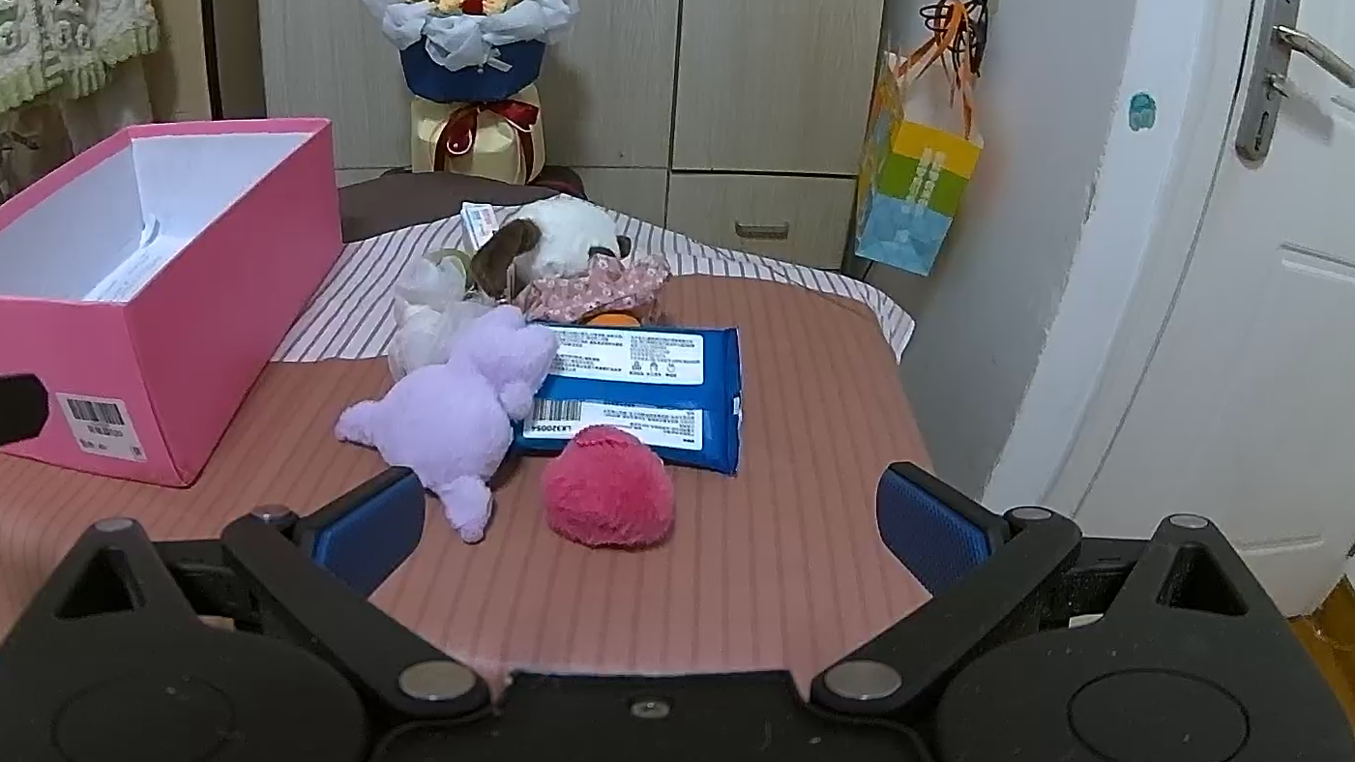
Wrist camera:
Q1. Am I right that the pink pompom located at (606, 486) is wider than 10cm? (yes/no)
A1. No.

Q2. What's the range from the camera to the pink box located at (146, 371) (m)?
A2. 0.271

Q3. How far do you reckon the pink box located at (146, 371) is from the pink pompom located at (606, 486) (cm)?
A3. 22.0

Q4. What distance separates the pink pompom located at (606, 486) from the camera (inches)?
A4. 12.0

